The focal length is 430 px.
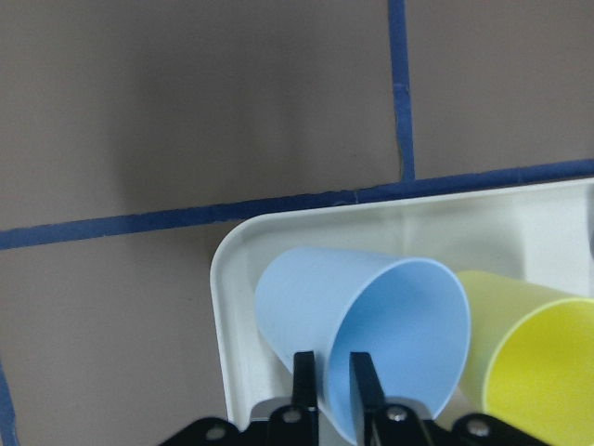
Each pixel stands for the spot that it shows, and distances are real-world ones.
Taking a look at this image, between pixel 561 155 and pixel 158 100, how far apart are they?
0.24 m

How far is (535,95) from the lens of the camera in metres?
0.26

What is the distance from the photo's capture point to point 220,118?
0.23m

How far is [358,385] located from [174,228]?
0.461 ft

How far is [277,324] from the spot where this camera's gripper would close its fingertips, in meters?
0.04

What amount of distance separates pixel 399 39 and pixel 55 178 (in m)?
0.20

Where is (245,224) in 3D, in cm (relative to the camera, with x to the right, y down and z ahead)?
(-2.9, 0.0, 23.2)

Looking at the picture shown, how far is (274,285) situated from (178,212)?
0.07 metres

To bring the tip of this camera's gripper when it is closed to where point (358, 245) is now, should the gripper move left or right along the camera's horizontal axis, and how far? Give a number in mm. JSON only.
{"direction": "right", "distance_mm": 22}

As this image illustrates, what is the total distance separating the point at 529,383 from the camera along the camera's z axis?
22.3 centimetres

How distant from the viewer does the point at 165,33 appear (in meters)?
0.22

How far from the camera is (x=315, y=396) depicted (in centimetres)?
12.7

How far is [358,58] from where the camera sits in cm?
23.6

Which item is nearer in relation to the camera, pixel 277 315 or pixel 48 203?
pixel 277 315

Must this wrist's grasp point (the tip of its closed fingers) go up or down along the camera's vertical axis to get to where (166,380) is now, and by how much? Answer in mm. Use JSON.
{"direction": "down", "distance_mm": 31}

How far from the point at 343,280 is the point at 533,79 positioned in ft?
0.60

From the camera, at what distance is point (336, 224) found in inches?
9.64

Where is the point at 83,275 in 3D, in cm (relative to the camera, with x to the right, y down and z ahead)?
(-11.5, 2.7, 22.9)

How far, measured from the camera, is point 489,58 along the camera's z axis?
0.814 feet

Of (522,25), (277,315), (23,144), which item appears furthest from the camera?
(522,25)

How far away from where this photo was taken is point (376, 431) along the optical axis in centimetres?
10.9

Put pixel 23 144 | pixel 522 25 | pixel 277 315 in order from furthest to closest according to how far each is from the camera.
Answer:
pixel 522 25, pixel 23 144, pixel 277 315

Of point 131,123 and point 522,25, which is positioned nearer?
point 131,123

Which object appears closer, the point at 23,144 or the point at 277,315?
the point at 277,315

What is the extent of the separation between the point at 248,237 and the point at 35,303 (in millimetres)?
117

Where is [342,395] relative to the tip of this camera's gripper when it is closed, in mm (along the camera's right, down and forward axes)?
(6, 16, 26)

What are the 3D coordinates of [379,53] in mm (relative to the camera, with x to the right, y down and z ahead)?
(44, -94, 237)
